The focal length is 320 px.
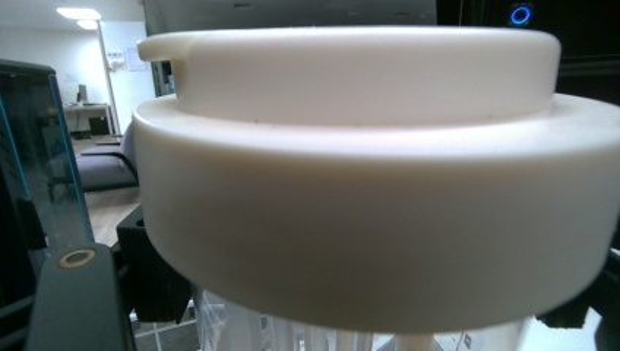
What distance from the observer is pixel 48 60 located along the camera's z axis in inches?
150.70

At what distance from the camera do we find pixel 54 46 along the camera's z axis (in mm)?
3858

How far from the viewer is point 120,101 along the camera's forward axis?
421.1 cm

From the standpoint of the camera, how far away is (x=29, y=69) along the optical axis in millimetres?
1265

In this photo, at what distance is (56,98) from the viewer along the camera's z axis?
1.460 meters

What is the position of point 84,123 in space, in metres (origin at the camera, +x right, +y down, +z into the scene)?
(-2.811, -0.649, 3.913)

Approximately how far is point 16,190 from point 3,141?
170 mm

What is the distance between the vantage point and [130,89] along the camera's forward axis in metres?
4.267

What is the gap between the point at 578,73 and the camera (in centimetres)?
100.4

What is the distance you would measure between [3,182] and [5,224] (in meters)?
0.143

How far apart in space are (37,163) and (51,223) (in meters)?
0.261

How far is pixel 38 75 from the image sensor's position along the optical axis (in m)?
1.322

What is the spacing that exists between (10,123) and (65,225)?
55.6 centimetres

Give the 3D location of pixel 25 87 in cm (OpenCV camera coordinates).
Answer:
(-109.5, -34.2, 121.3)

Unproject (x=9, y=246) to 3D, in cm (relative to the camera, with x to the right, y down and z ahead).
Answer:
(-100.0, 23.5, 104.9)

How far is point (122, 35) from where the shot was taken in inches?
165.42
